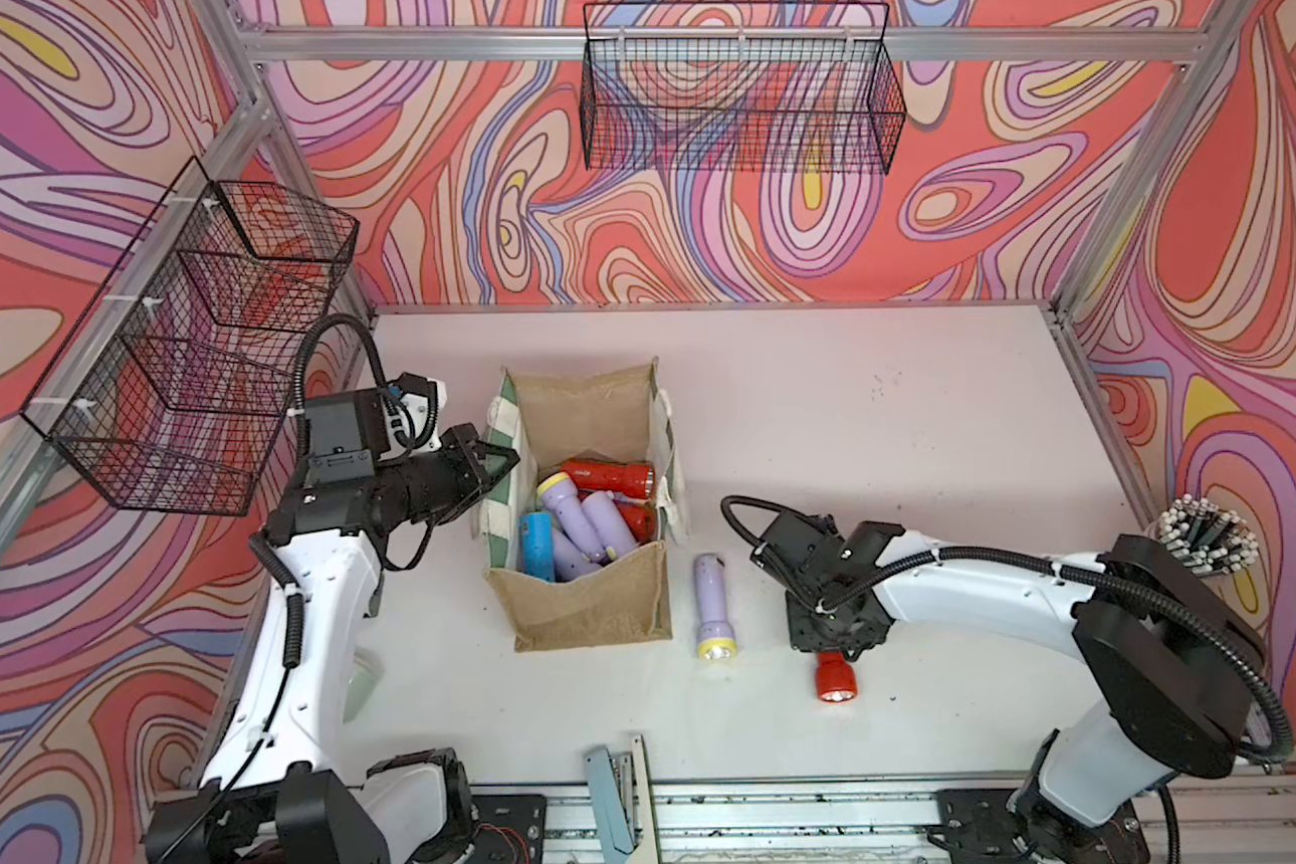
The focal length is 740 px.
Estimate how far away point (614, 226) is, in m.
1.141
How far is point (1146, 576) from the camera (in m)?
0.476
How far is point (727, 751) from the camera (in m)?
0.804
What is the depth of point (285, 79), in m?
0.954
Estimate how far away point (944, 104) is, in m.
1.000
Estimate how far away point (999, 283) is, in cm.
124.4
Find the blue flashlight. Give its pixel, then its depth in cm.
(536, 540), 85.6 cm
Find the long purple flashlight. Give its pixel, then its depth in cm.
(597, 516), 88.6 cm
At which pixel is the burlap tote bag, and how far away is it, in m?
(580, 532), 0.897 m
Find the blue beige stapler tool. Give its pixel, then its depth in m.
(622, 781), 0.762 m
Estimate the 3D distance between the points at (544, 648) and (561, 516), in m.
0.153
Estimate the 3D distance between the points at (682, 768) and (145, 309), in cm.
72.0
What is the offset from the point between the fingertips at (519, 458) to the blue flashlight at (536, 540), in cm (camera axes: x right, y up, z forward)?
0.6, -10.1, 6.1
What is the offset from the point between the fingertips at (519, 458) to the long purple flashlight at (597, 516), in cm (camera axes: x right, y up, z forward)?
7.3, -8.0, 9.2
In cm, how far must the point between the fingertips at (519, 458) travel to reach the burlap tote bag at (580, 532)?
15.2
